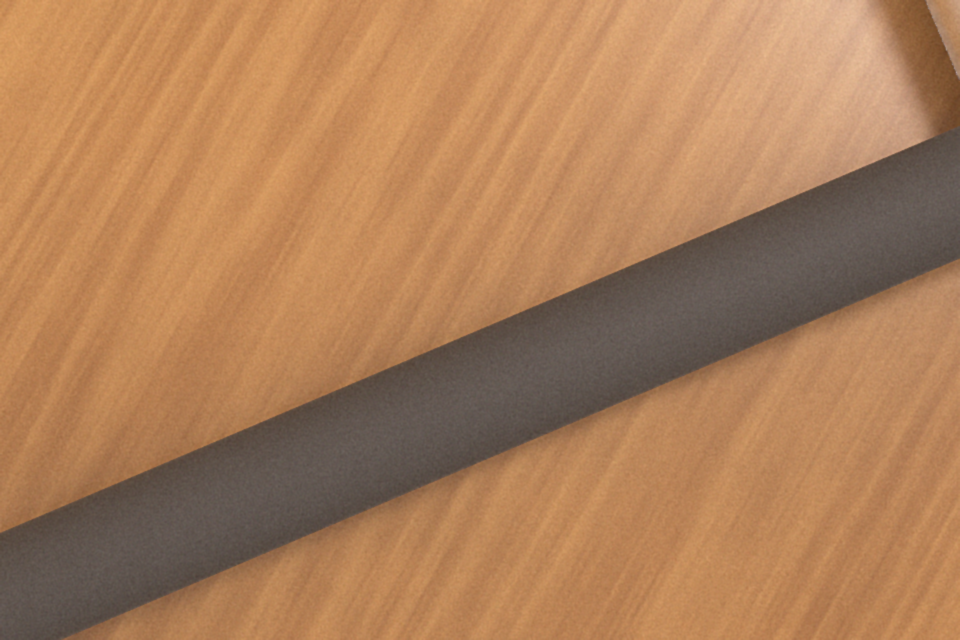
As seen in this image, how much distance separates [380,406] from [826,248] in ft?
0.307

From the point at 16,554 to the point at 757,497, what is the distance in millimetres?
153

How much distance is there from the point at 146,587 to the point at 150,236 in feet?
0.245

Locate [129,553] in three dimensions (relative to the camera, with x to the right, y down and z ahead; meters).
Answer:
(-0.069, 0.046, 0.357)

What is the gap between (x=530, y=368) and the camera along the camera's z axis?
357mm

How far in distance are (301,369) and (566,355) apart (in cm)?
6.1

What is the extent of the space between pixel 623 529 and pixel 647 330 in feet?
0.161

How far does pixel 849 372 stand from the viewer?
1.254 feet

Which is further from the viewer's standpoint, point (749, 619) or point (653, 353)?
point (749, 619)

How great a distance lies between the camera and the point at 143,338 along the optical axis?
1.256ft

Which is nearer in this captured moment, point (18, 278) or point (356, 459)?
point (356, 459)

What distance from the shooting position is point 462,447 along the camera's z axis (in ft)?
1.179

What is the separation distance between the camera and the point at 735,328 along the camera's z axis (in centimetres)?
35.9

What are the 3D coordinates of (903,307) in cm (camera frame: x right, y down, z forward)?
(9.0, -0.3, 38.2)

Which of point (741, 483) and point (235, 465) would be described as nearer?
point (235, 465)

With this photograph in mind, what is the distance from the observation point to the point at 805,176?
1.256 feet

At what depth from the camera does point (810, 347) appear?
382mm

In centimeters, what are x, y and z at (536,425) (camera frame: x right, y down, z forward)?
(1.1, 2.1, 36.2)

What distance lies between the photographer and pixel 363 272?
0.383 metres

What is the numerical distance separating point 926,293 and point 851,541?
0.055 m

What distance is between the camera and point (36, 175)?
38.3 cm
